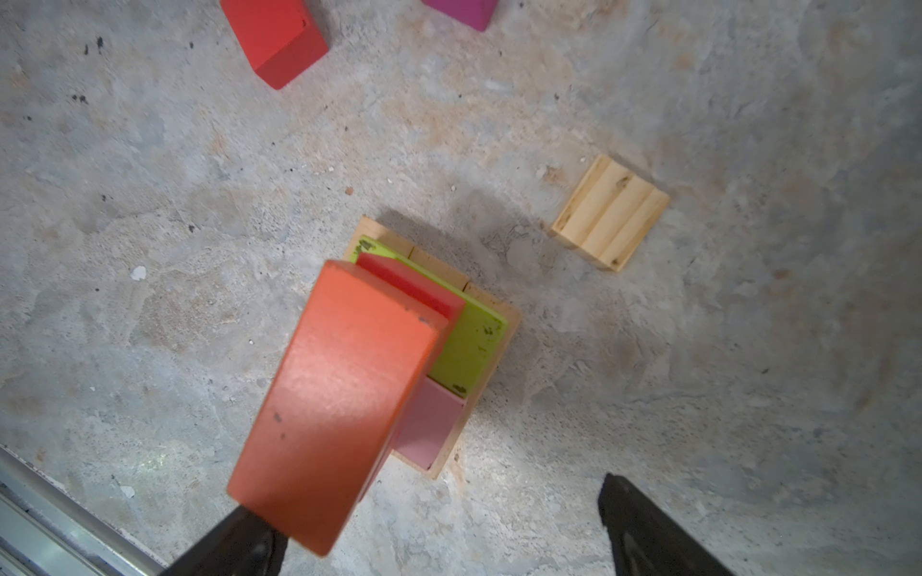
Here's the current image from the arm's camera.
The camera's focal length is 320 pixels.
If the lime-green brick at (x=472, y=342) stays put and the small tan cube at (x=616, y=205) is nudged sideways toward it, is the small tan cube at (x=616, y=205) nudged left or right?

left

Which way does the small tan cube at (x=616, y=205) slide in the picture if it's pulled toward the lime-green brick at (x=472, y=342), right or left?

left

